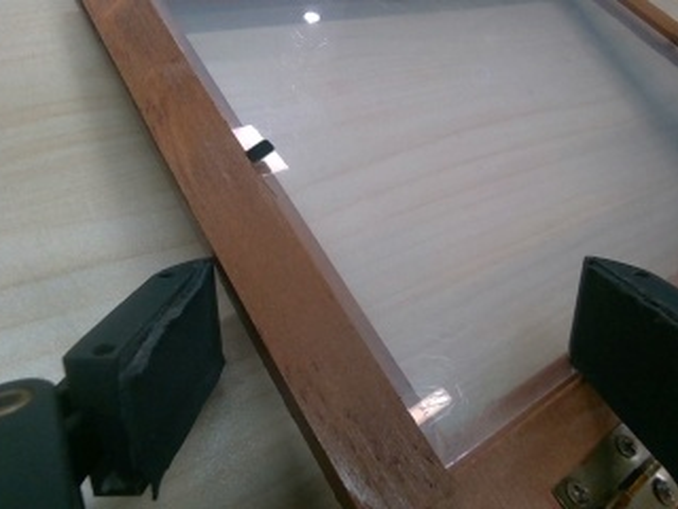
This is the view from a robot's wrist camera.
closest to cam between the spot at (551, 478) and the spot at (441, 321)?
The spot at (551, 478)
In this picture, how far from the camera is the brass hinge at pixel (613, 471)? I need it in inches.
3.1 inches
The spot at (168, 113) or the spot at (348, 490), farther from camera?
The spot at (168, 113)
What's the range from the camera to the spot at (187, 134)? I need it in inches.
3.8 inches
Can you tell if the spot at (585, 423) is more than 5.9 inches away from the camera? Yes or no?
No
Work out how far the spot at (234, 202) is from the camera's viewpoint. I need it in inches.
3.5 inches
The brass hinge at pixel (613, 471) and the spot at (187, 134): distance? I need it in inches.
4.1 inches
